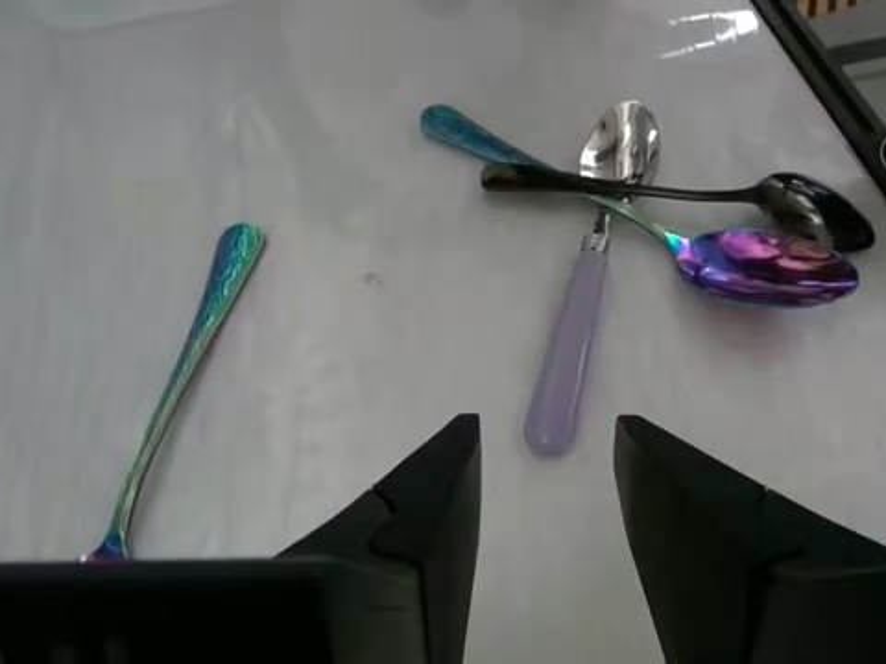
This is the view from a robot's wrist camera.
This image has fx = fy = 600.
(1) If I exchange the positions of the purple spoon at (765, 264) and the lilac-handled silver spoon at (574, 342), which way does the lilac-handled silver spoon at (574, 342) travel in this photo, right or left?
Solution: right
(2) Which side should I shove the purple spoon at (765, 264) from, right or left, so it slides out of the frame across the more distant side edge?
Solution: right
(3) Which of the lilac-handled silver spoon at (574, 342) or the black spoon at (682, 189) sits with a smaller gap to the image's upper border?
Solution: the black spoon
